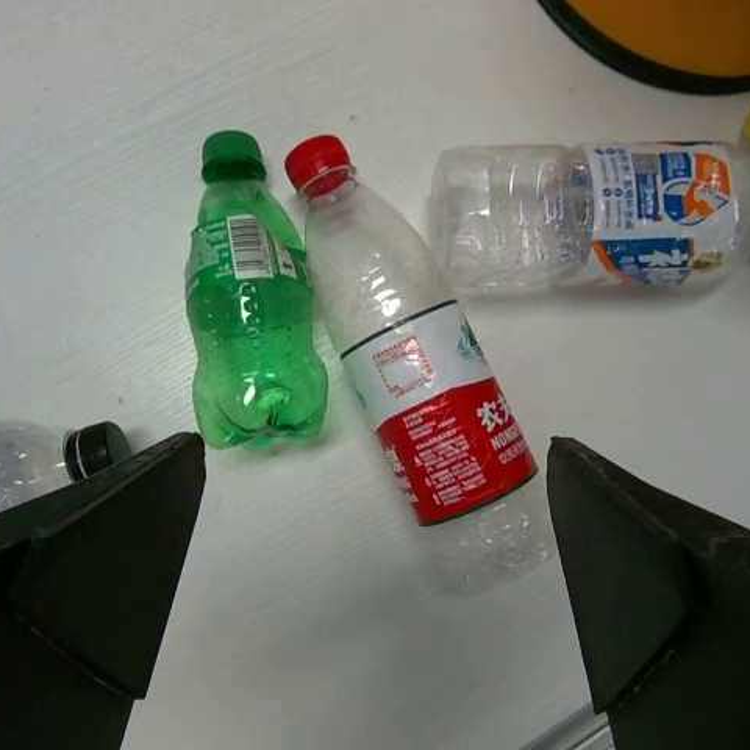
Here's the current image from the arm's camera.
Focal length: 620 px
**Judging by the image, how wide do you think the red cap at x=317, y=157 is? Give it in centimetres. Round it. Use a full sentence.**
The width across the red cap at x=317, y=157 works out to 3 centimetres.

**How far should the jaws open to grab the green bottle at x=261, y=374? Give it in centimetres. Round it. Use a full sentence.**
A grasp on the green bottle at x=261, y=374 requires a jaw opening of about 6 centimetres.

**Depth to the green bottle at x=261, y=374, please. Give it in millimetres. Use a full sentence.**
Measured from the camera, the green bottle at x=261, y=374 is 267 millimetres away.

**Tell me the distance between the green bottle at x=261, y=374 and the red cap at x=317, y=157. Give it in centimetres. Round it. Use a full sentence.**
The green bottle at x=261, y=374 and the red cap at x=317, y=157 are 11 centimetres apart.

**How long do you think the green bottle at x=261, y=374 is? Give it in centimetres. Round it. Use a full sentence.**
The actual length of the green bottle at x=261, y=374 is close to 16 centimetres.

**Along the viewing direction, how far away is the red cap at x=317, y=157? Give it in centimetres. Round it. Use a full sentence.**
The red cap at x=317, y=157 lies at roughly 29 centimetres from the camera.

